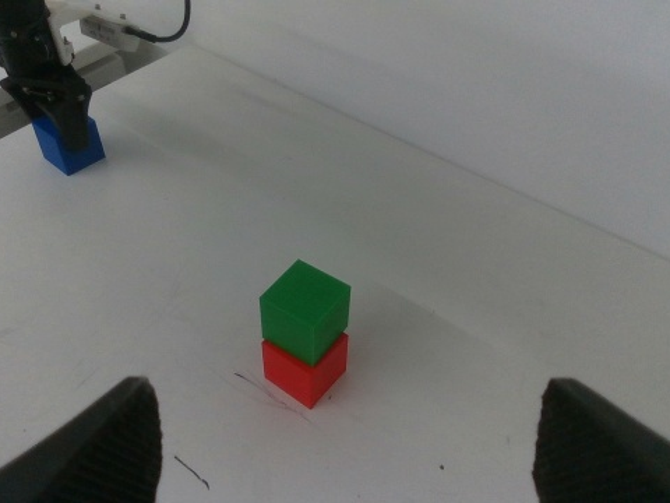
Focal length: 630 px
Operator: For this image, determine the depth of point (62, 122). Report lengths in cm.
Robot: 64.5
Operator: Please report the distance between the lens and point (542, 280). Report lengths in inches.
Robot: 24.8
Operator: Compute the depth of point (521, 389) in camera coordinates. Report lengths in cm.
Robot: 53.8
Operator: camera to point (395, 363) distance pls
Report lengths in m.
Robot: 0.549
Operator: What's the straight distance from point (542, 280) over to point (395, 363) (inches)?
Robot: 7.2
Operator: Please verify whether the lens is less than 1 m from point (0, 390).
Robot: yes
